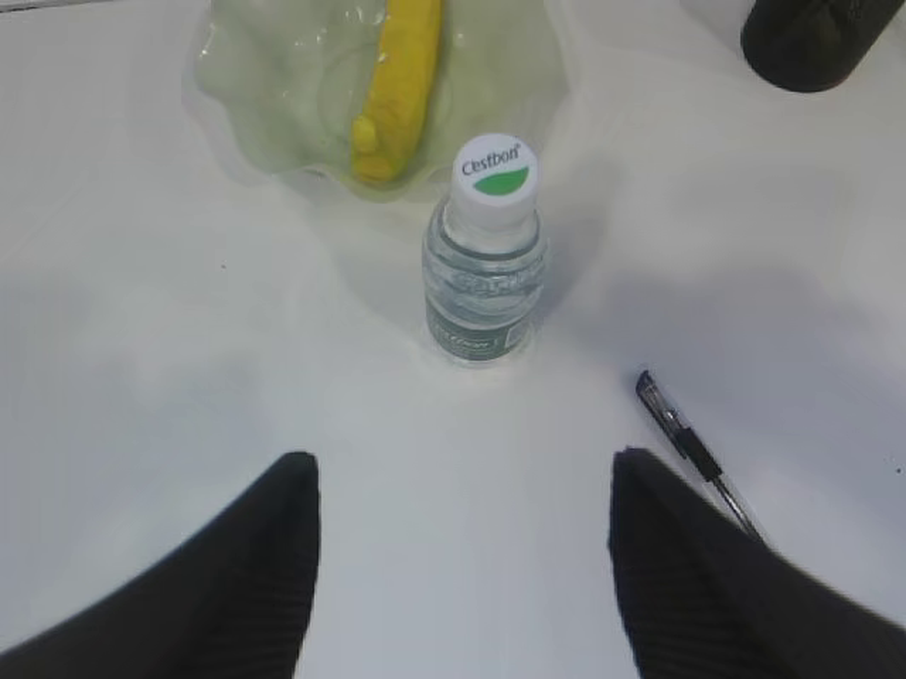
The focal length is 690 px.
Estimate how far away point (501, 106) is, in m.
0.448
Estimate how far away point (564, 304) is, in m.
0.419
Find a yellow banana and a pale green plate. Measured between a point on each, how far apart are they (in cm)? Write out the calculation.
Yellow banana: at (388, 126), depth: about 40.9 cm
Pale green plate: at (288, 64), depth: about 46.8 cm
Gap in the image plane: about 9.3 cm
Depth gap = 46.8 - 40.9 = 5.9 cm
Distance = sqrt(gap in the image plane^2 + depth gap^2) = sqrt(9.3^2 + 5.9^2) = 11.0 cm
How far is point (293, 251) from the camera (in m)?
0.434
